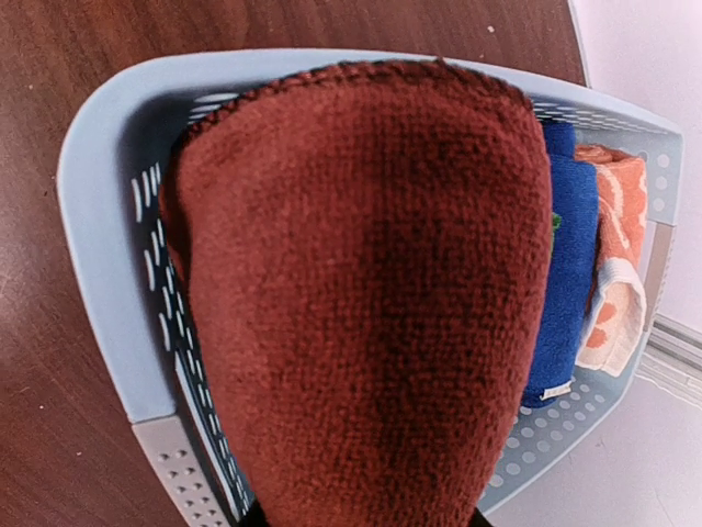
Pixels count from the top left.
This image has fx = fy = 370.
From where the picture was taken, point (357, 208) is about 4.7 cm away.
The z-distance from the camera to point (564, 270) is 16.1 cm.
Of point (462, 248) and point (586, 345), the lower depth value goes to point (462, 248).
From where the picture was taken, point (553, 496) is about 24.2 cm away.
Depth comparison of point (366, 221) and point (569, 347): the farther is point (569, 347).
Point (462, 248) and point (564, 270) sit about 14.3 cm from each other.
